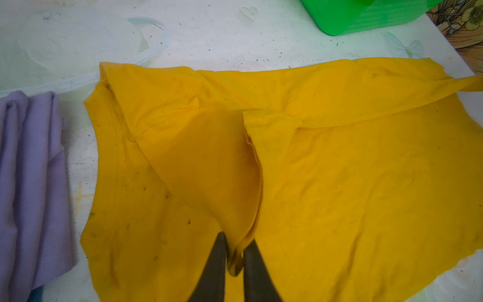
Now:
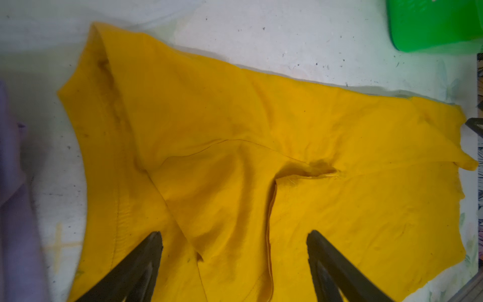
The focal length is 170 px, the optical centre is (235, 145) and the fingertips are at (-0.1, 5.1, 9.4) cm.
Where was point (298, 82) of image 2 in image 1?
[244, 73]
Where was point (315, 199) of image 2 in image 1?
[284, 152]
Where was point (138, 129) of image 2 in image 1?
[126, 111]
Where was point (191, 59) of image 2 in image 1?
[157, 70]
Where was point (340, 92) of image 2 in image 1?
[283, 71]
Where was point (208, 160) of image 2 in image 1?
[176, 125]
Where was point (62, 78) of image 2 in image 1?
[87, 96]
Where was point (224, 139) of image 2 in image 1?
[185, 109]
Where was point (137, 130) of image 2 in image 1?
[126, 112]
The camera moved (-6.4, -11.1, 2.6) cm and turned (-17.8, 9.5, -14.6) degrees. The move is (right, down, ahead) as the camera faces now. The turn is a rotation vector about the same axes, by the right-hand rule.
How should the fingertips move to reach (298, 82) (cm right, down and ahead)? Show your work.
Same point in image 1: (244, 73)
Lens distortion: small
Corrected for the turn = (244, 73) rotated by (17.8, -9.5, 14.6) degrees = (244, 2)
Shift in y = 2 - 82 = -80 px
Pixels from centre = 2 - 145 = -143 px
Depth = (focal length · move down - pixels from centre · move ahead) / shift = (170 · (-11.1) - (-143) · 2.6) / (-80) = (-1887 - (-371.8)) / (-80) = -1515.2 / (-80) = 18.9 cm
Right of the camera ≈ 7.0 cm
Down from the camera ≈ -6.6 cm
From the fingertips = (right, down, depth) - fingertips = (7.0, -6.6, 18.9) - (-0.1, 5.1, 9.4) = (7.1, -11.7, 9.5) cm
Between the fingers? no
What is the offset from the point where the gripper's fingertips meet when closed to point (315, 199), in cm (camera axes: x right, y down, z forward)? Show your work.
Same point in image 1: (284, 152)
Lens distortion: small
Corrected for the turn = (284, 152) rotated by (17.8, -9.5, 14.6) degrees = (259, 108)
Shift in y = 108 - 199 = -91 px
Pixels from centre = 108 - 145 = -37 px
Depth = (focal length · move down - pixels from centre · move ahead) / shift = (170 · (-11.1) - (-37) · 2.6) / (-91) = (-1887 - (-96.2)) / (-91) = -1790.8 / (-91) = 19.7 cm
Right of the camera ≈ 9.3 cm
Down from the camera ≈ 5.8 cm
From the fingertips = (right, down, depth) - fingertips = (9.3, 5.8, 19.7) - (-0.1, 5.1, 9.4) = (9.4, 0.7, 10.3) cm
Between the fingers? no
